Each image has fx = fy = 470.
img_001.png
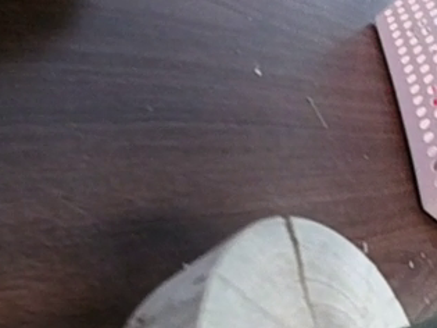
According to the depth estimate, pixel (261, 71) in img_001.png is 275 millimetres from the camera.
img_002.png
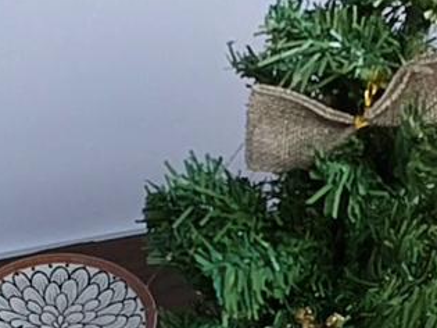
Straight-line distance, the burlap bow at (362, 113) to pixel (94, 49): 449 millimetres.
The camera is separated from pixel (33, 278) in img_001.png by 132 millimetres.
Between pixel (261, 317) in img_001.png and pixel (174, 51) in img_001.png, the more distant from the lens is pixel (174, 51) in img_001.png.
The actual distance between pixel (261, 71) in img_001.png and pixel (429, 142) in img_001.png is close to 150 millimetres.
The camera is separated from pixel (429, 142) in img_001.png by 331 millimetres.
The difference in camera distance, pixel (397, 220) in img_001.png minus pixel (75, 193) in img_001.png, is 127 millimetres.
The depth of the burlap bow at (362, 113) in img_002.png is 206 millimetres.
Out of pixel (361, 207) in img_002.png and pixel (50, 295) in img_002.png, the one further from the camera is pixel (50, 295) in img_002.png.
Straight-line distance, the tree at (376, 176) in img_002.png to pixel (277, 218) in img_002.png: 53 millimetres.
